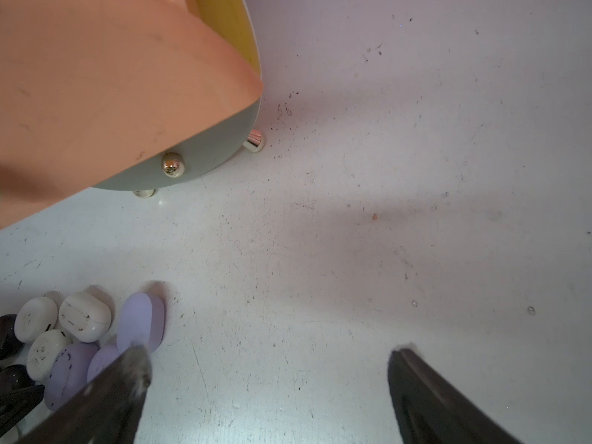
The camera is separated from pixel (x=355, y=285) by 0.233 meters.
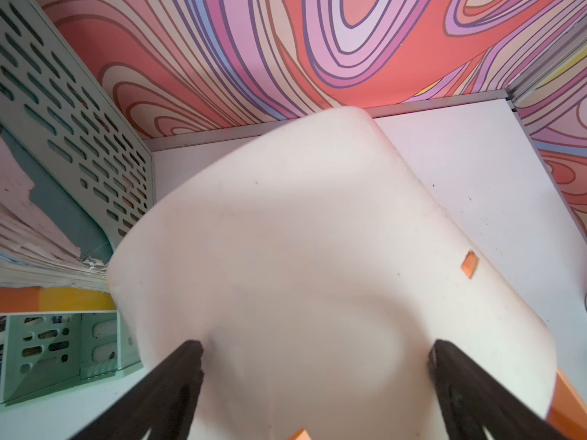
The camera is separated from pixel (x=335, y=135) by 0.127 meters.
